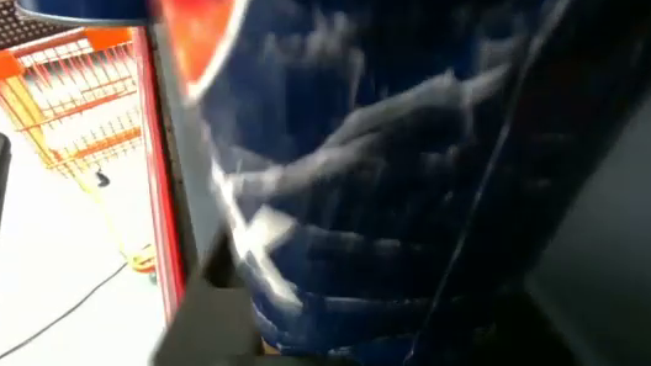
<question>Is the spot at pixel (624, 354) at a shallower depth than the spot at pixel (588, 227)?
a. No b. Yes</question>
<answer>b</answer>
<question>How much more distant than the spot at pixel (70, 12) is the spot at pixel (561, 305)?
a. 36 millimetres b. 78 millimetres</question>
<answer>a</answer>
<question>I'm checking: the spot at pixel (628, 272) further than 93 millimetres from the camera?
a. Yes b. No</question>
<answer>a</answer>
<question>Tell me the distance from the viewpoint to the spot at pixel (636, 330).
a. 173 millimetres b. 366 millimetres</question>
<answer>a</answer>
<question>Range to the spot at pixel (175, 260)?
a. 103 millimetres b. 205 millimetres</question>
<answer>b</answer>
